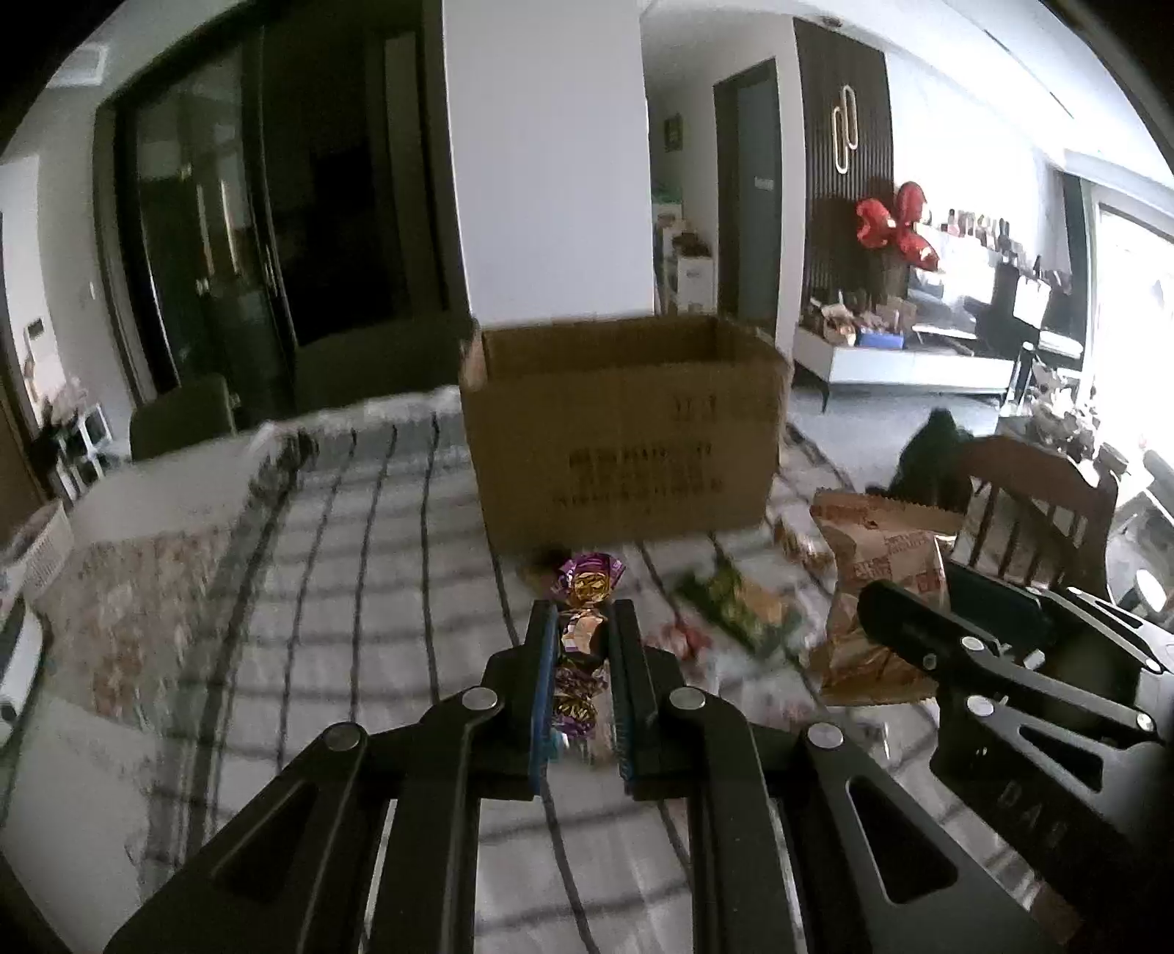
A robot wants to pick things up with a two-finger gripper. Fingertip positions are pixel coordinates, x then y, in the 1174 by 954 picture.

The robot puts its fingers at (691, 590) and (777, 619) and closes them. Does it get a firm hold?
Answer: No

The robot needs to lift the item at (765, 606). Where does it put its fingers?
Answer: [[706, 633], [758, 580]]

